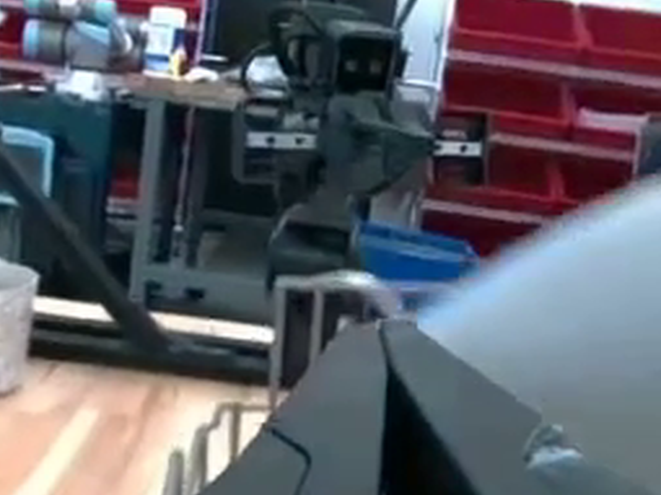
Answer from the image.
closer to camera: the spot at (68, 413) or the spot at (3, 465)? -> spot at (3, 465)
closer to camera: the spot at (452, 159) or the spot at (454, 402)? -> spot at (454, 402)
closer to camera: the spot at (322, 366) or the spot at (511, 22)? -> spot at (322, 366)
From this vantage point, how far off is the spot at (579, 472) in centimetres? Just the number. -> 6.8
